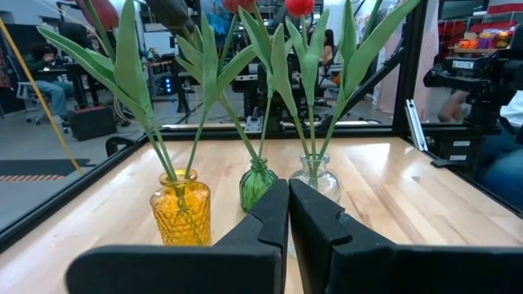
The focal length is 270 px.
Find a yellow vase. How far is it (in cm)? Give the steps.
Pixel: (181, 201)
Edge pixels: (152, 208), (209, 207)
Span in the image = √((209 - 152)² + (208 - 207)²) = 57 px
True span ≈ 6.8 cm
Distance = focal length × true span / span in the image = 270 × 6.8 / 57 = 32.2 cm
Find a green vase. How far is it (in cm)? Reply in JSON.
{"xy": [260, 176], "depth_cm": 41.1}
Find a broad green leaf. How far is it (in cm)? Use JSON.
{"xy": [246, 55], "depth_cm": 29.1}
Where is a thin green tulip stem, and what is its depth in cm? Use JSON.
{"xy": [204, 115], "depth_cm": 30.2}
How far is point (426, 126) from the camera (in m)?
0.773
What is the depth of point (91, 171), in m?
0.548
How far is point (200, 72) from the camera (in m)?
0.292
